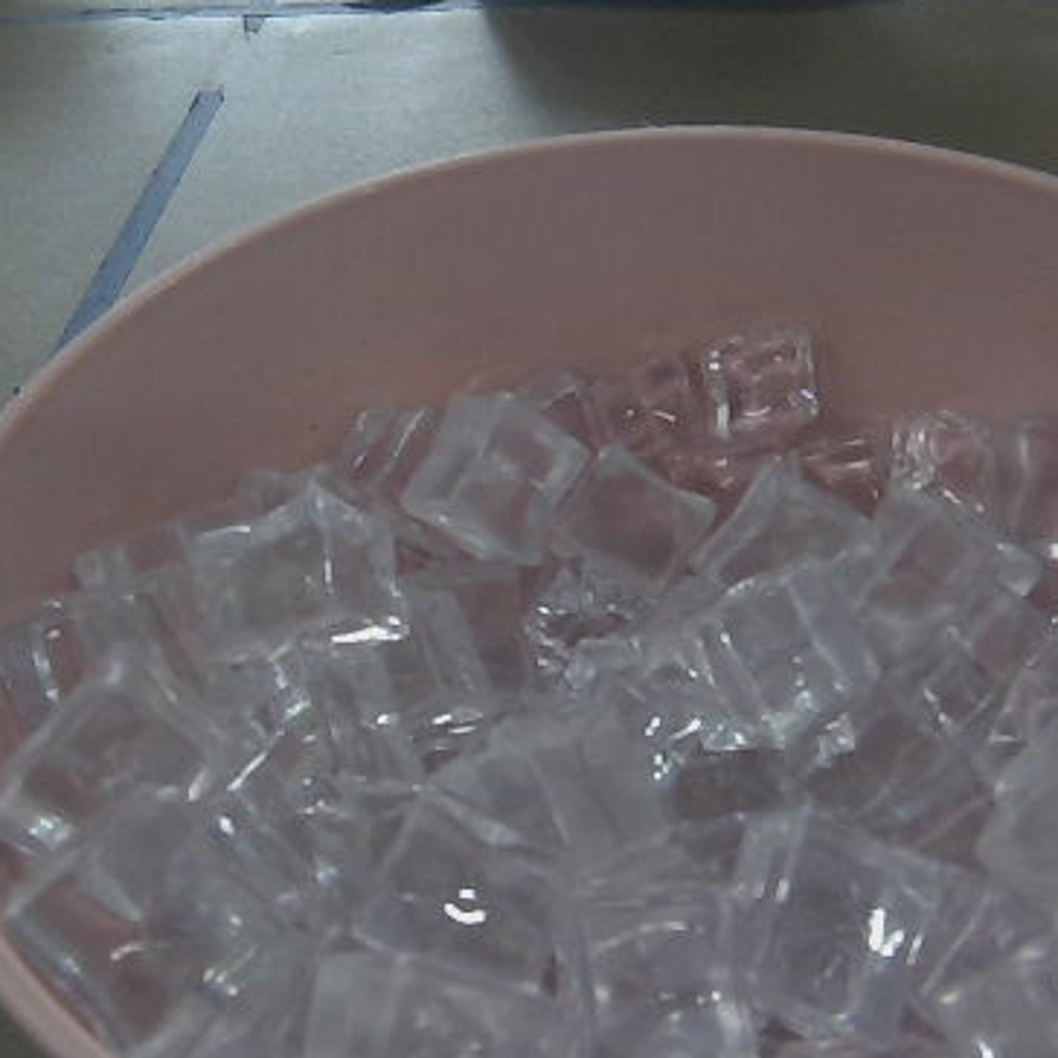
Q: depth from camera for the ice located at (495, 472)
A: 24.2 centimetres or so.
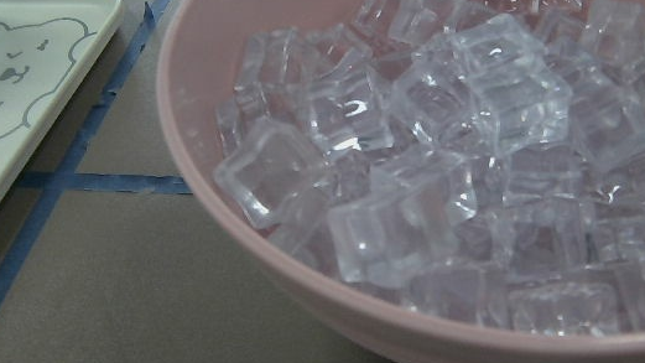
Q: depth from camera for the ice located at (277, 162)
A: 16.5 centimetres or so.
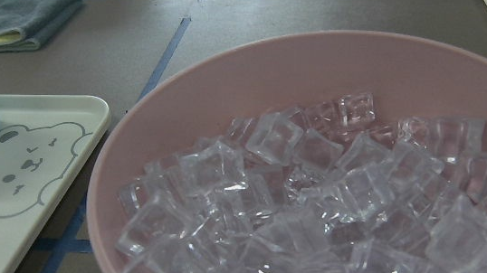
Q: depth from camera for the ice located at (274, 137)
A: 23.8 centimetres or so.
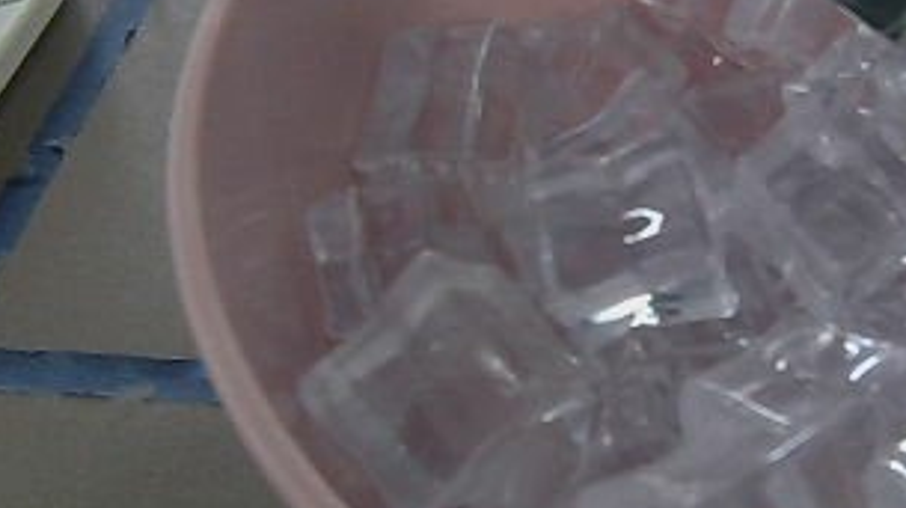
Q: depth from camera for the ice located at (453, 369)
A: 16.7 centimetres or so.
